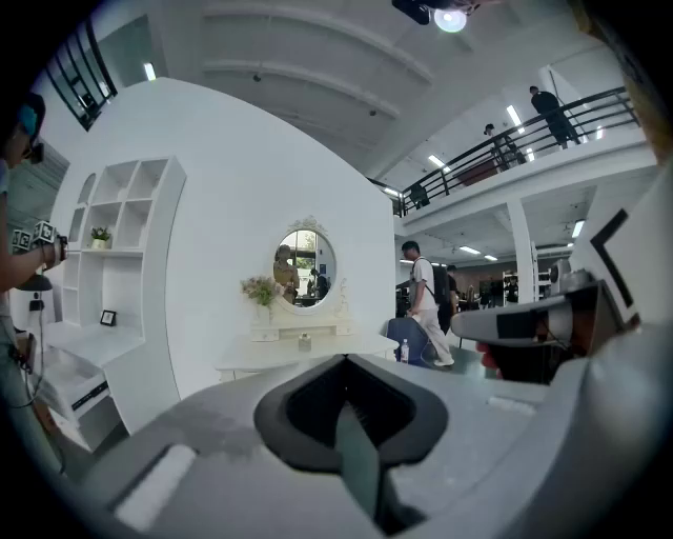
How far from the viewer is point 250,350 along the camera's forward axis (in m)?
0.70

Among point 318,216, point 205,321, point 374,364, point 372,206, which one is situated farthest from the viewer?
point 372,206

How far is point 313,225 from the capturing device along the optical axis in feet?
3.70

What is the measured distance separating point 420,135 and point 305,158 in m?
2.36

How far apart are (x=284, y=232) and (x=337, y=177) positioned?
70.3cm

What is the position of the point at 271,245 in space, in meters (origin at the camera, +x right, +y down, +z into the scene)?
(-0.453, -0.178, 1.006)

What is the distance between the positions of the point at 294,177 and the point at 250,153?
42.3cm

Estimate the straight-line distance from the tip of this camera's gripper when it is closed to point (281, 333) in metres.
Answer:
0.95

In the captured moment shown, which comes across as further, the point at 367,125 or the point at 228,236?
the point at 367,125

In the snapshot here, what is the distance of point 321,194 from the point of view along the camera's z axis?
1184mm

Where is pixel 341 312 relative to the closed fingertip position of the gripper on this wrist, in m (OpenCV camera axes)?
(0.004, 0.242, 1.045)

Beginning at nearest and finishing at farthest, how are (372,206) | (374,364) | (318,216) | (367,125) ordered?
(374,364)
(318,216)
(372,206)
(367,125)

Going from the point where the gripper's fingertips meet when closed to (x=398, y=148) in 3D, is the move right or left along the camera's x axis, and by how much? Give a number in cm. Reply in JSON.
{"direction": "right", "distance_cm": 113.3}

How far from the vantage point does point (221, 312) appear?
0.86m

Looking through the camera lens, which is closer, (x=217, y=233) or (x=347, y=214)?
(x=217, y=233)

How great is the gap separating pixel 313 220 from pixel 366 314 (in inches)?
33.19

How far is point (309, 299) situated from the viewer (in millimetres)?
1101

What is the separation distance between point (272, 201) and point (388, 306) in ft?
4.21

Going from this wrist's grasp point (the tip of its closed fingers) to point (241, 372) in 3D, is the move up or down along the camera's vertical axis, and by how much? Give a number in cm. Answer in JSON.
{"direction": "down", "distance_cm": 36.5}

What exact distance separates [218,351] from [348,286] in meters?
1.02

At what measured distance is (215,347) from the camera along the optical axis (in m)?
0.81

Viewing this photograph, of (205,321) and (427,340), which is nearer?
(205,321)

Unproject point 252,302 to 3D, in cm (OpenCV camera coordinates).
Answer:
(-55.7, 19.5, 93.7)

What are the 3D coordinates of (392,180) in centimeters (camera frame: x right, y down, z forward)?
(138.6, -240.0, 369.1)

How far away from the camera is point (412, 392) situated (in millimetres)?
55

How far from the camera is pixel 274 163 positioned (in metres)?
1.05

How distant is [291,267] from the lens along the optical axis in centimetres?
107.1
